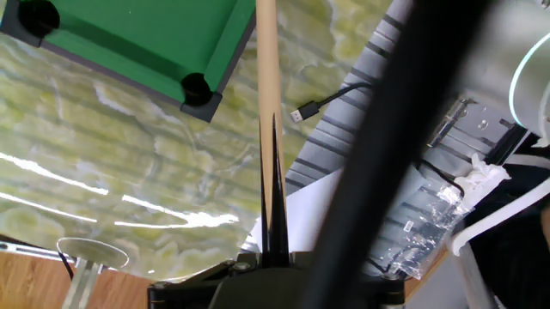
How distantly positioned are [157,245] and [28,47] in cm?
35.6

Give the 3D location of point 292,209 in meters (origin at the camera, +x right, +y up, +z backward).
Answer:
(0.022, -0.076, -0.599)

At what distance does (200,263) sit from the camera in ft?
2.301

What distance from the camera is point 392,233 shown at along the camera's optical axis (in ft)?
2.369

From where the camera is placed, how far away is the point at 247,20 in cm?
42.7

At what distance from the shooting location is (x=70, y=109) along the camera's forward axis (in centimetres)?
52.4

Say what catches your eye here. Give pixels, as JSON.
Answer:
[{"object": "cue stick", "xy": [266, 77]}]

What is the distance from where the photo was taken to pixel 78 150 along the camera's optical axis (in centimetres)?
55.6

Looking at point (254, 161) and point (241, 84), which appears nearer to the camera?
point (241, 84)

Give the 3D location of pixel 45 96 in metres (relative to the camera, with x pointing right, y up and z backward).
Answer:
(-0.305, 0.083, -0.510)

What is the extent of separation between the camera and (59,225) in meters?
0.610

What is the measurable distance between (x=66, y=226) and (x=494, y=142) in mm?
704

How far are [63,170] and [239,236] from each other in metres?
0.297

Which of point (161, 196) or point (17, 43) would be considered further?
point (161, 196)

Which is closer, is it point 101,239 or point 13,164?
point 13,164

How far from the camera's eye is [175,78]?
0.460m

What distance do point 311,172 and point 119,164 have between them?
0.297m

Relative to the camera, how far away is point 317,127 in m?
0.592
